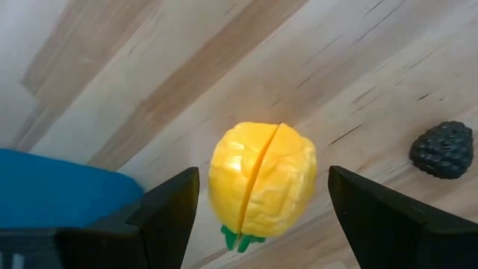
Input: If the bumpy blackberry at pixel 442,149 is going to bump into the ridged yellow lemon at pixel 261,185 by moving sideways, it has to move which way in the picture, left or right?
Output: left
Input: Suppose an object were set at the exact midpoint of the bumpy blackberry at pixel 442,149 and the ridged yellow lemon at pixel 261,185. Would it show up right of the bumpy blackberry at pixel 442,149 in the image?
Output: no
